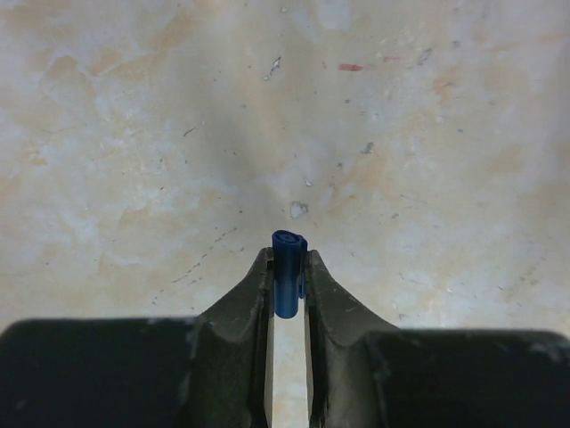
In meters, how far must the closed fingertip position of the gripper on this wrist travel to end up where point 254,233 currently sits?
0.033

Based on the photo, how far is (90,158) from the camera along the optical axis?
0.157 metres

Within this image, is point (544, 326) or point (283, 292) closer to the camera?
point (283, 292)

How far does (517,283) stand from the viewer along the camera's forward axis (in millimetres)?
189

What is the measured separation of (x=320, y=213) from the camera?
17.0cm

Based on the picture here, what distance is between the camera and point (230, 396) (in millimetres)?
50

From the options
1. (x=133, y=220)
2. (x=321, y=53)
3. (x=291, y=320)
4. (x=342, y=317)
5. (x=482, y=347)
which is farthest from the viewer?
(x=291, y=320)

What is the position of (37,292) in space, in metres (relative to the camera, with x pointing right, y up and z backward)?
(-0.138, -0.043, -0.189)

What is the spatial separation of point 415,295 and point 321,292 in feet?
0.373

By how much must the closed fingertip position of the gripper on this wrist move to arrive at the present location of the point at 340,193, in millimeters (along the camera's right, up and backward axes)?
(23, 29, -16)

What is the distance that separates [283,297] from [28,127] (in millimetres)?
135

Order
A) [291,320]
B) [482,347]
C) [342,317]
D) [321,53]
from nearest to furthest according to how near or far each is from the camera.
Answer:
[482,347]
[342,317]
[321,53]
[291,320]

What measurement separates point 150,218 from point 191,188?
2.7 centimetres

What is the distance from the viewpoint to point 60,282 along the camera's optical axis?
18.6 centimetres

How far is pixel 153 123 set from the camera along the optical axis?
0.151m

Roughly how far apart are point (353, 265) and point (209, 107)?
0.344 feet

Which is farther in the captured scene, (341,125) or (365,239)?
(365,239)

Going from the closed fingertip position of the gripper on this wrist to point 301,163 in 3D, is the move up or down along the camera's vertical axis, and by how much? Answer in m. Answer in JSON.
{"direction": "up", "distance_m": 0.042}

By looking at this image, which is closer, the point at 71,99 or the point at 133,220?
the point at 71,99

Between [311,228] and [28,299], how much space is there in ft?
0.531

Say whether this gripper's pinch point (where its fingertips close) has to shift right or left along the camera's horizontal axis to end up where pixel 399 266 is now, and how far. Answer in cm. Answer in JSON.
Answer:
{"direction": "right", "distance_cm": 5.7}

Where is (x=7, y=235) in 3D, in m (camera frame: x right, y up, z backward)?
(-0.143, -0.011, -0.174)

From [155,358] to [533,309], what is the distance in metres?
0.228

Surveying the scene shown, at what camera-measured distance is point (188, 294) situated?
0.190 meters

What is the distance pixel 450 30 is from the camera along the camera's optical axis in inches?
5.37

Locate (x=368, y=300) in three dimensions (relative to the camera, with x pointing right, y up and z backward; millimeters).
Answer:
(44, -48, -193)

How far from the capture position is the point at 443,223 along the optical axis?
0.173 meters
